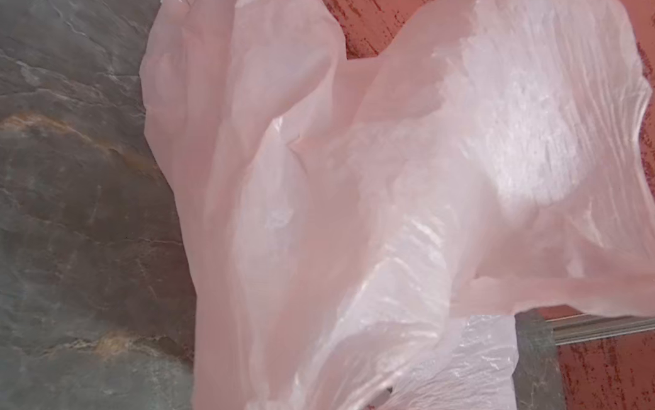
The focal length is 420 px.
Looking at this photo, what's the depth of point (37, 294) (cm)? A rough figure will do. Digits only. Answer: 18
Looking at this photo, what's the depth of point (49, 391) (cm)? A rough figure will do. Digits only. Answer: 17
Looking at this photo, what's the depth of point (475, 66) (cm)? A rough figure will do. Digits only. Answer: 16
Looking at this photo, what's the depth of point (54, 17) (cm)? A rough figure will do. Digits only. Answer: 24
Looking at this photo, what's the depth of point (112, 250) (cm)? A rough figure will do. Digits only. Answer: 21
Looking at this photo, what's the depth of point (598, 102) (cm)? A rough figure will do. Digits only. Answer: 17
